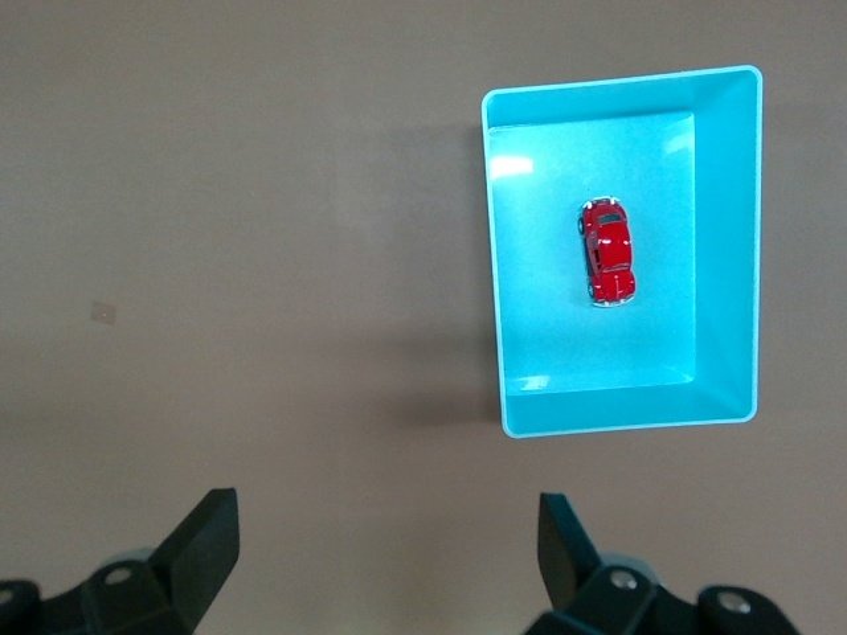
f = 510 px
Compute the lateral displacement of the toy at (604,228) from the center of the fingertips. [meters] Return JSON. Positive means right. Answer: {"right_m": 0.194}
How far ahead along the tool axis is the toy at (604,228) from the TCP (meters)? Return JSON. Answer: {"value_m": 0.368}
